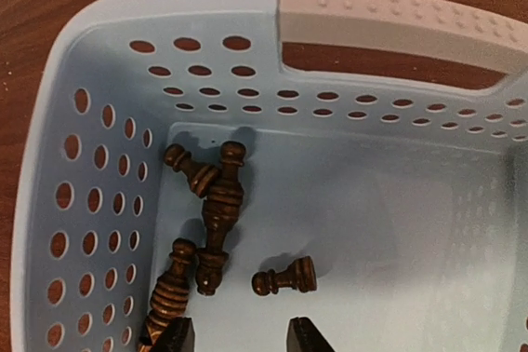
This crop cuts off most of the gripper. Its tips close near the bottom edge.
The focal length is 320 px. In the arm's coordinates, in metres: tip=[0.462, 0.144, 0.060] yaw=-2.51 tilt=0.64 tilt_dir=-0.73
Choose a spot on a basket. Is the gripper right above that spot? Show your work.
Basket: at (389, 179)
Going straight down, the gripper lands at: (254, 304)
Gap right in the picture ≈ 0.064 m
Gap up in the picture ≈ 0.056 m
Picture right, in the arm's axes = (cos(yaw), sin(yaw)) = (cos(-2.51), sin(-2.51)) = (-0.807, -0.590)
Picture up, in the arm's axes = (-sin(yaw), cos(yaw)) = (0.590, -0.807)
Move = gap right × picture right + gap up × picture up = 0.064 × (-0.807, -0.590) + 0.056 × (0.590, -0.807) = (-0.019, -0.083) m
New position = tip + move = (0.462, 0.144) + (-0.019, -0.083) = (0.443, 0.061) m
Length of the move = √((-0.019)² + (-0.083)²) = 0.085 m
Lined up (within 0.02 m)? 0.085 ≥ 0.02, so no
